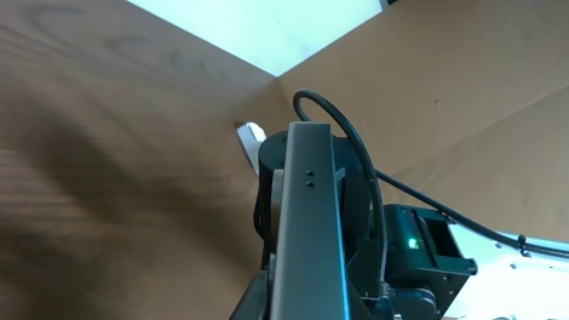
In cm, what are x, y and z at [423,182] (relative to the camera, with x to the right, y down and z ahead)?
(34.9, 5.6, 96.6)

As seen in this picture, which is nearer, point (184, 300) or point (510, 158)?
point (184, 300)

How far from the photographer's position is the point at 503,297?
27.3 cm

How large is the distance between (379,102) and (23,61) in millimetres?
810

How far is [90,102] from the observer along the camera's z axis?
1.441ft

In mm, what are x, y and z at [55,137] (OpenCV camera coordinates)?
(-211, -21, 377)

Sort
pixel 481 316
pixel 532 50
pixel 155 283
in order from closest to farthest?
1. pixel 481 316
2. pixel 155 283
3. pixel 532 50

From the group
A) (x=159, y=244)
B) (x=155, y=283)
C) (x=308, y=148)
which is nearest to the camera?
(x=308, y=148)

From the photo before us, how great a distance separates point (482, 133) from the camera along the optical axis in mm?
917

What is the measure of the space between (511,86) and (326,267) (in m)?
0.999

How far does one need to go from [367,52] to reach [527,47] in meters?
0.389

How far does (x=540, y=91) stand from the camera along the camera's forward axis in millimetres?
871

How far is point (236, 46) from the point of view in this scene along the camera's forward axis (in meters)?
0.903

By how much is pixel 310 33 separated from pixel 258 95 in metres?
0.214

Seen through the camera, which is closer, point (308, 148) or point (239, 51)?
point (308, 148)

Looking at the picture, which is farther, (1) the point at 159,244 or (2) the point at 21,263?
(1) the point at 159,244

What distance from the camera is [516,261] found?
27.7 centimetres

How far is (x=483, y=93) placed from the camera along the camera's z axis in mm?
920

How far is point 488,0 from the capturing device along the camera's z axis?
3.031ft

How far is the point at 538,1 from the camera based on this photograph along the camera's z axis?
87.8cm

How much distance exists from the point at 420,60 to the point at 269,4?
0.430 metres

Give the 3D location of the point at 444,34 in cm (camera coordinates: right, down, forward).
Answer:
(40.8, -31.9, 96.4)

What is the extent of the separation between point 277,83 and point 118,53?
2.158 feet
